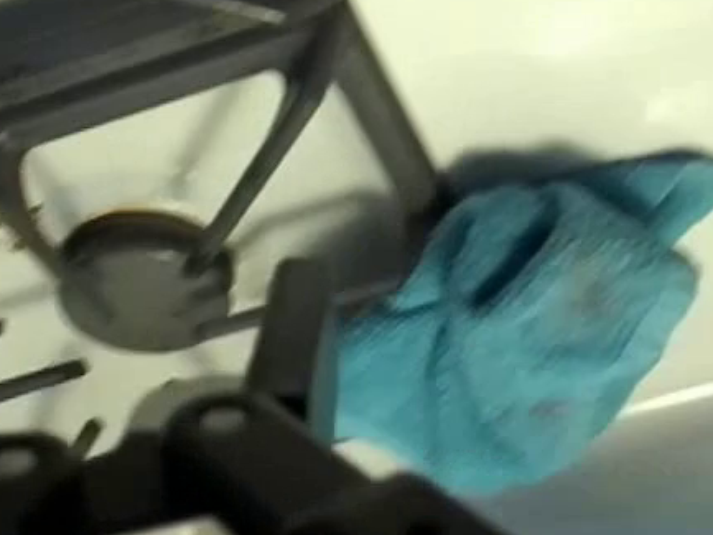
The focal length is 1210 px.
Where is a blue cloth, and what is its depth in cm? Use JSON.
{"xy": [493, 366], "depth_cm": 42.1}
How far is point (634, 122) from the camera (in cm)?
43.3
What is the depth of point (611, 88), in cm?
42.1
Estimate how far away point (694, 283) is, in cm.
42.6
